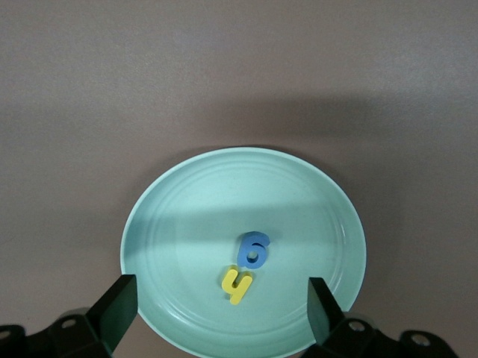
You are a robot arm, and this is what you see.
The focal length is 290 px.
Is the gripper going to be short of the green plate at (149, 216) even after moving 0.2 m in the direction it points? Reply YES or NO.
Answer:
NO
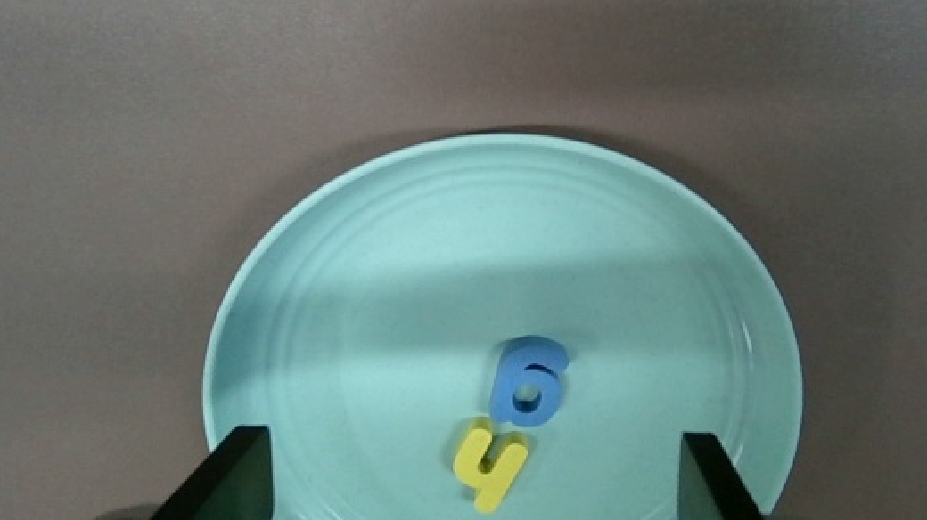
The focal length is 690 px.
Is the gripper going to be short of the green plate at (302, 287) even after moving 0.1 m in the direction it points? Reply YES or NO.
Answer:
NO
